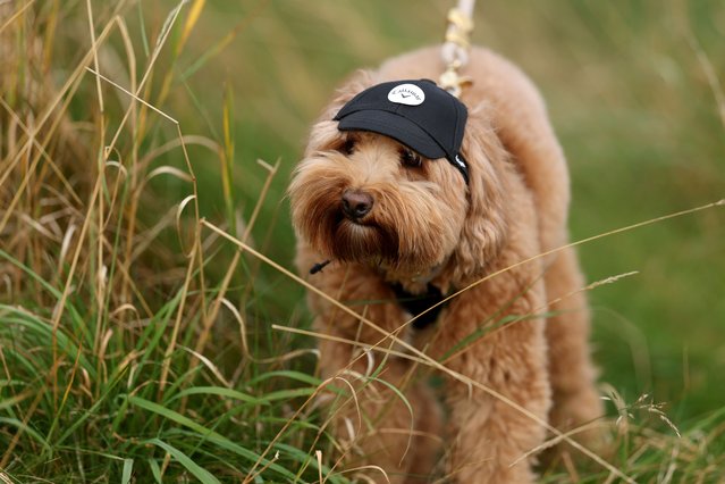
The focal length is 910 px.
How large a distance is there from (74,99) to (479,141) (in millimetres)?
1941

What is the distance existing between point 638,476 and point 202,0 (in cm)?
222

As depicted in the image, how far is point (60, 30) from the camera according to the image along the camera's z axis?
13.3 feet

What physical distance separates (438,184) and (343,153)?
0.32 metres

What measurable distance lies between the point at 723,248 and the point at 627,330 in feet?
2.82

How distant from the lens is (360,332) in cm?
311

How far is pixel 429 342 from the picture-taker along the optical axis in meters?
3.10

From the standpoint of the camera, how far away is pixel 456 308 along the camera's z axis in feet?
10.1

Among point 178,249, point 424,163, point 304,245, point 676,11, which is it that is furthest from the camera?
point 676,11

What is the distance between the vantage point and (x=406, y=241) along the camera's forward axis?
2693 millimetres

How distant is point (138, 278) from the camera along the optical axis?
11.9ft

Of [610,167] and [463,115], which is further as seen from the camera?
[610,167]

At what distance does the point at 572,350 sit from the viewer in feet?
12.7

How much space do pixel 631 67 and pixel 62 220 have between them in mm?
4282

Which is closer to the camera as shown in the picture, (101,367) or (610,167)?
(101,367)

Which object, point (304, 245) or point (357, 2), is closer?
point (304, 245)

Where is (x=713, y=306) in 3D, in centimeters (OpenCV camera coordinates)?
(182, 33, 472)

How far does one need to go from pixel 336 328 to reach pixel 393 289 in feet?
0.81

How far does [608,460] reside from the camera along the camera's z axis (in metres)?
3.39

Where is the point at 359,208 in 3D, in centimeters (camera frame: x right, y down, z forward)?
(-1, -10, 266)

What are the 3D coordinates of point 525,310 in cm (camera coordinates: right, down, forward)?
(55, 23, 308)

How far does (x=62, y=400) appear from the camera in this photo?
106 inches

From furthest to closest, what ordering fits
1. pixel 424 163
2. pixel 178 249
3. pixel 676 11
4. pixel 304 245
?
pixel 676 11
pixel 178 249
pixel 304 245
pixel 424 163
